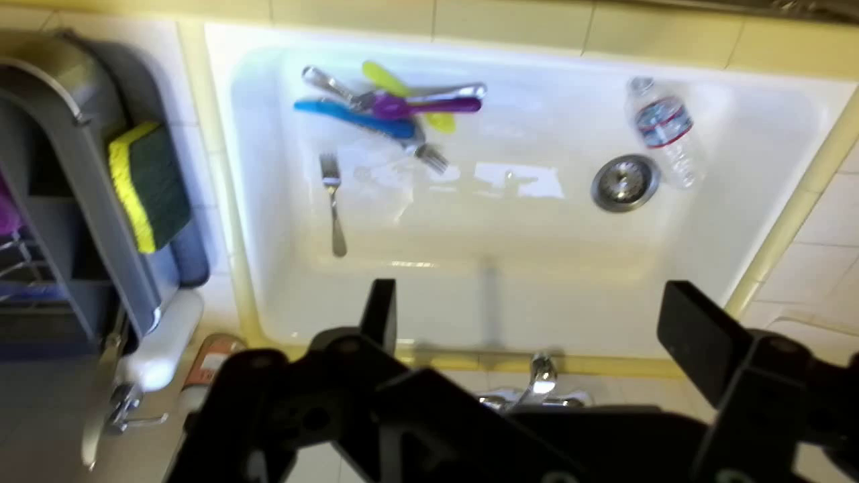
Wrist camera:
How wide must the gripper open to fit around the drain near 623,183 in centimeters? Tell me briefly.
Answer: 11.1 cm wide.
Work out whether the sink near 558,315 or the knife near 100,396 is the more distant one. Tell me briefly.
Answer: I think the sink.
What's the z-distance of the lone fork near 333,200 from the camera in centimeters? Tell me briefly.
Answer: I'd estimate 79.7 cm.
